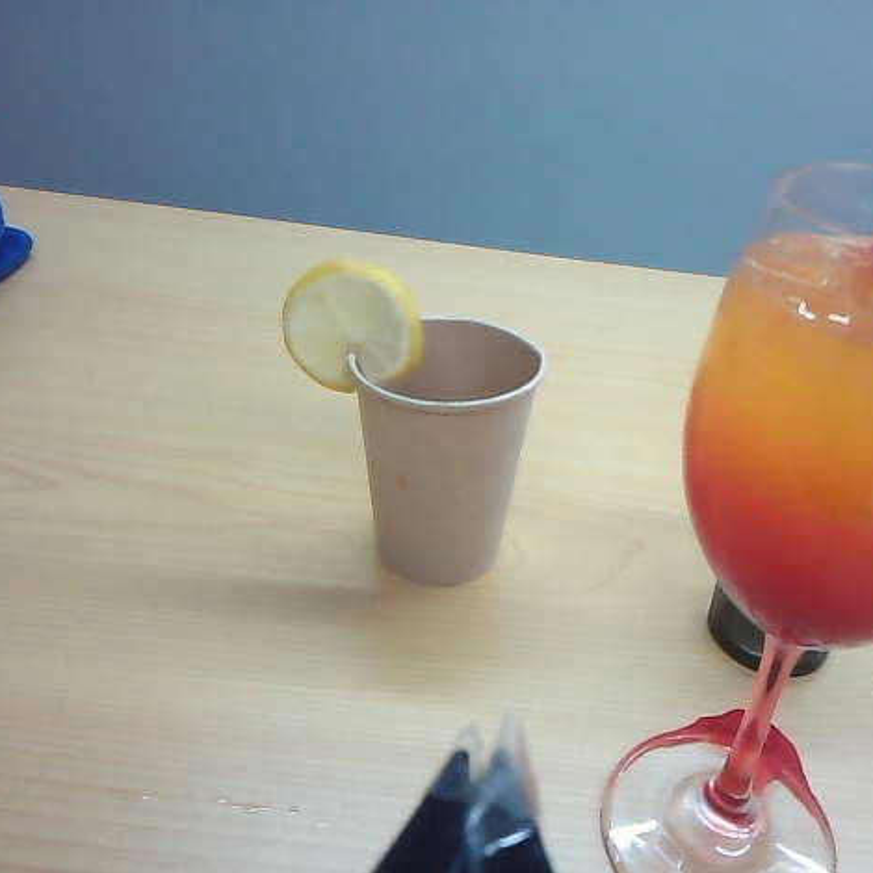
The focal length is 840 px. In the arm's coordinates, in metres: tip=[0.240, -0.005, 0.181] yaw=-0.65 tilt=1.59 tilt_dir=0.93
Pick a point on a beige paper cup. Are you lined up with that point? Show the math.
Beige paper cup: at (443, 428)
Where the gripper would land if lowered vertically: below the picture
Error right in the picture: about -0.031 m
Error up in the picture: about 0.203 m
Picture right, in the arm's axes = (cos(yaw), sin(yaw)) = (cos(-0.65), sin(-0.65)) = (0.796, -0.605)
Picture up, in the arm's axes = (-sin(yaw), cos(yaw)) = (0.605, 0.796)
Move = error right * picture right + error up * picture up = -0.031 * (0.796, -0.605) + 0.203 * (0.605, 0.796) = (0.098, 0.180) m
New position = tip + move = (0.240, -0.005) + (0.098, 0.180) = (0.338, 0.175) m
Distance to move = sqrt(0.098^2 + 0.180^2) = 0.205 m
Lined up (within 0.02 m)? 0.205 >= 0.02, so no
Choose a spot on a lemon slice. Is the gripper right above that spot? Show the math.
Lemon slice: at (348, 307)
Where the gripper would land if lowered vertically: below the picture
Error right in the picture: about -0.072 m
Error up in the picture: about 0.240 m
Picture right, in the arm's axes = (cos(yaw), sin(yaw)) = (cos(-0.65), sin(-0.65)) = (0.796, -0.605)
Picture up, in the arm's axes = (-sin(yaw), cos(yaw)) = (0.605, 0.796)
Move = error right * picture right + error up * picture up = -0.072 * (0.796, -0.605) + 0.240 * (0.605, 0.796) = (0.088, 0.235) m
New position = tip + move = (0.240, -0.005) + (0.088, 0.235) = (0.328, 0.230) m
Distance to move = sqrt(0.088^2 + 0.235^2) = 0.251 m
Lined up (within 0.02 m)? 0.251 >= 0.02, so no
